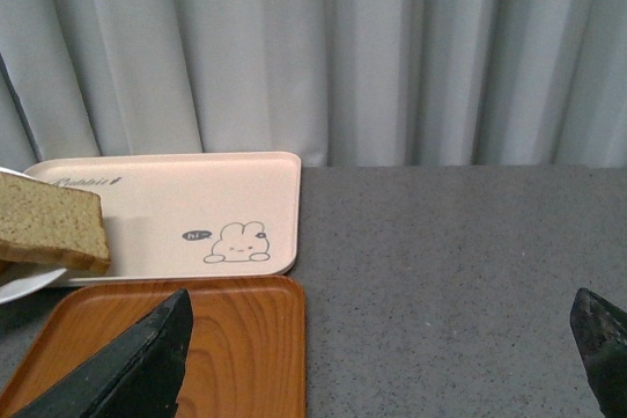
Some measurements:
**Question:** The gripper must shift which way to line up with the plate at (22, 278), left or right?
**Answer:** Left for the plate at (22, 278).

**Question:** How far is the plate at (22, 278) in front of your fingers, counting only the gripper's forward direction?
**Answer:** Roughly 248 mm ahead of the tips.

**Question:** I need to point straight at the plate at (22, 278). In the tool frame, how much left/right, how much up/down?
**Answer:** The gripper should go 295 mm left and 205 mm down.

